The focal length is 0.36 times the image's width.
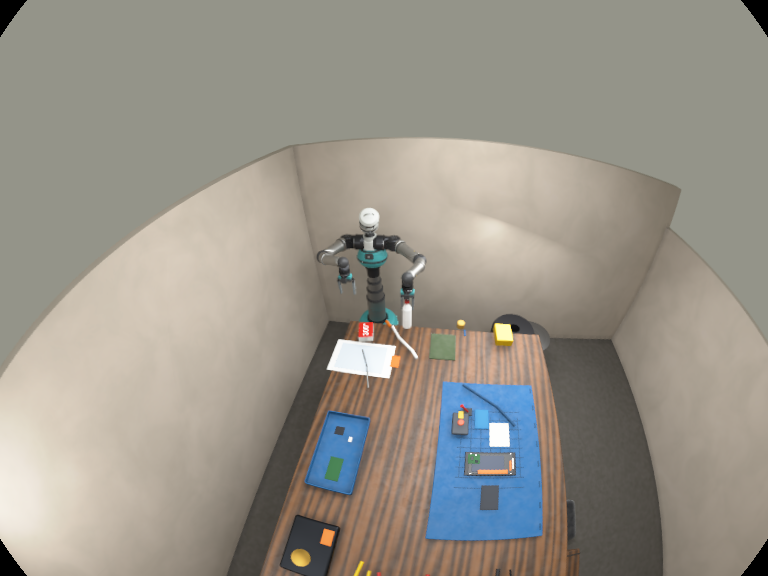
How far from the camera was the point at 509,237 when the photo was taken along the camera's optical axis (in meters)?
2.073

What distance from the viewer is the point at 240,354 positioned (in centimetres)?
155.2

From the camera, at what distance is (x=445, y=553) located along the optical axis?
791 mm

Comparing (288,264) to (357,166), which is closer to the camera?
(357,166)

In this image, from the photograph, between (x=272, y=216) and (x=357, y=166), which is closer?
(x=272, y=216)

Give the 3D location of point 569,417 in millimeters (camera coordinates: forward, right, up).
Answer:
(1886, 1651, -1153)

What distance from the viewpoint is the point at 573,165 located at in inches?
62.25

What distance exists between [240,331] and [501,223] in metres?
2.040

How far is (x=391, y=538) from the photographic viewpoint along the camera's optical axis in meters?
0.874

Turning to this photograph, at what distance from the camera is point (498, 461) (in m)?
1.105

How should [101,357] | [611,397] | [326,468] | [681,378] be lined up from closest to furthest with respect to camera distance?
[101,357] → [326,468] → [681,378] → [611,397]

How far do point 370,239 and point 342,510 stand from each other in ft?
5.571

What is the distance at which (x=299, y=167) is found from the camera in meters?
2.030

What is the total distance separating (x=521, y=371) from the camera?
1550mm

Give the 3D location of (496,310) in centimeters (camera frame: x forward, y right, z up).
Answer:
(255.7, 110.4, -22.1)

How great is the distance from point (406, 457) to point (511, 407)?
64.9 cm

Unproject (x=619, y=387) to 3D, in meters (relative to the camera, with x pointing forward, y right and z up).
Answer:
(1.984, 2.422, -1.023)

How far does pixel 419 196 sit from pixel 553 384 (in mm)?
2113

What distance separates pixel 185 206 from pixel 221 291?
524 mm

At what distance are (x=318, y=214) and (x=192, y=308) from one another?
140.1 centimetres

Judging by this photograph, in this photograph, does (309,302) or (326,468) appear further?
(309,302)

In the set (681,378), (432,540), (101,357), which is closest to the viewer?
(101,357)

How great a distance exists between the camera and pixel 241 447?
1.486 metres
